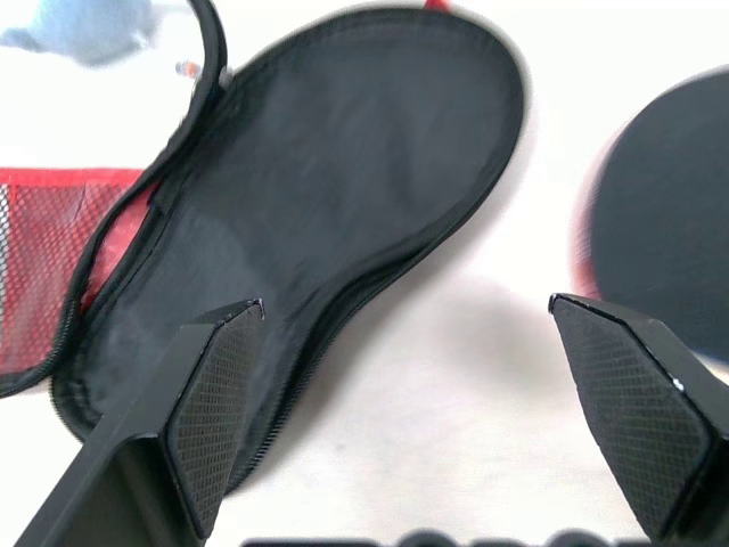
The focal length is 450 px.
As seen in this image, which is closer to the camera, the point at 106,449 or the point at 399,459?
the point at 106,449

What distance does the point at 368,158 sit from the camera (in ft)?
0.694

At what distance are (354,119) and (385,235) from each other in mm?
69

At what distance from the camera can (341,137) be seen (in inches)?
8.69

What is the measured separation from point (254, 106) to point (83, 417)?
0.171 meters

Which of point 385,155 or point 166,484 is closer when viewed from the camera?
point 166,484

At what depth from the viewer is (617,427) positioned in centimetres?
7.8

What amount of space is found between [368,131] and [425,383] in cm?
12.2

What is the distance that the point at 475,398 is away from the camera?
0.532 feet

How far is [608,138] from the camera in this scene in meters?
0.195

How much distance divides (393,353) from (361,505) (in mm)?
54

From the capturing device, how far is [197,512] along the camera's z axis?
0.218 ft

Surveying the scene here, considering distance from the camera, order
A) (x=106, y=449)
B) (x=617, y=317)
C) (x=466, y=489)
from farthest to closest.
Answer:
(x=466, y=489)
(x=617, y=317)
(x=106, y=449)

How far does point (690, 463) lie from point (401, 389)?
0.373 feet

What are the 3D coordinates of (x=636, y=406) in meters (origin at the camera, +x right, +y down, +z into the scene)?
(0.045, 0.022, 0.073)

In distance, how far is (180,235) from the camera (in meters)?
0.218

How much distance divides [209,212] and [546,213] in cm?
15.4

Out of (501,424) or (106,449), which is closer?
(106,449)

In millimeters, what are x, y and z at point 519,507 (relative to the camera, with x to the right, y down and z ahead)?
(51, 76, 143)

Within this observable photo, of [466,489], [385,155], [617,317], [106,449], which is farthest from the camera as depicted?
[385,155]

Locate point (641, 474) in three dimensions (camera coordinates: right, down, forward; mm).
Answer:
(45, 33, 71)

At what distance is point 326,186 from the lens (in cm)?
21.0

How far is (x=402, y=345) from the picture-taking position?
0.176 metres
